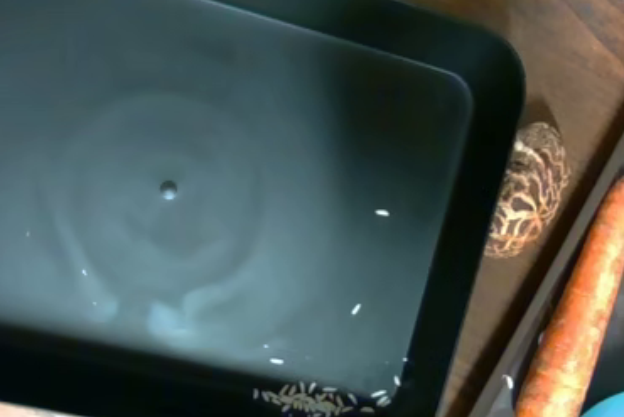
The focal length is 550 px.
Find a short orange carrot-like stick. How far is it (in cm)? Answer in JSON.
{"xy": [577, 333], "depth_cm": 25.4}
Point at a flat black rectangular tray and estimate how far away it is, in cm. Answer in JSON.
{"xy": [37, 71], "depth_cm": 23.0}
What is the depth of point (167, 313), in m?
0.251
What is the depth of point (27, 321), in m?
0.246
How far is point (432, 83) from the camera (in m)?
0.248
